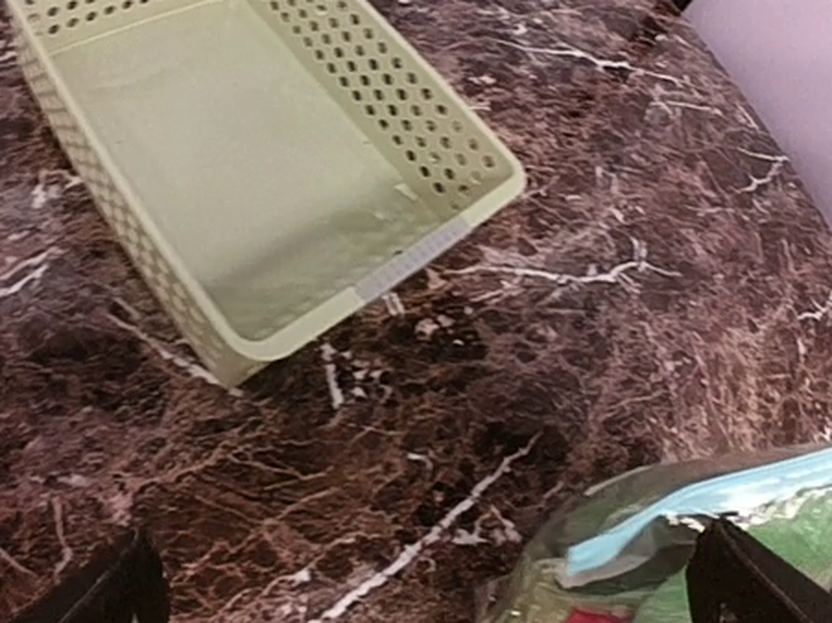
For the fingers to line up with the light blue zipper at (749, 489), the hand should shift 0.092 m right.
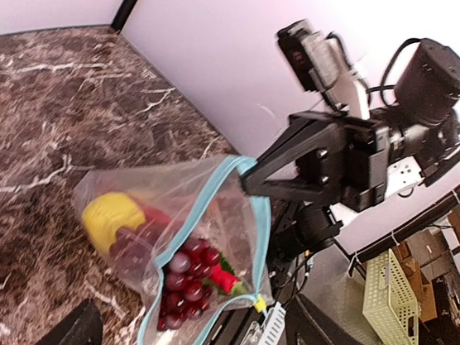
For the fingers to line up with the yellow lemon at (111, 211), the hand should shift 0.088 m left.
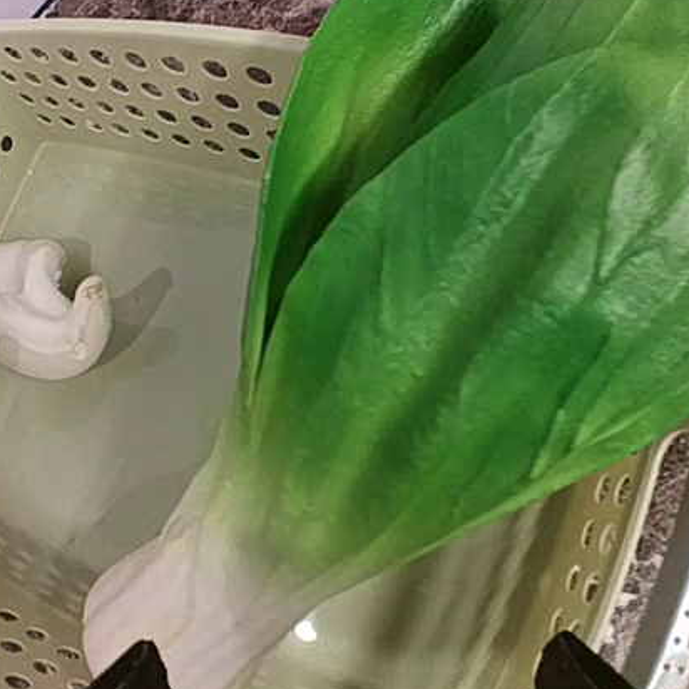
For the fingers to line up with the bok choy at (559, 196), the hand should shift 0.028 m right.
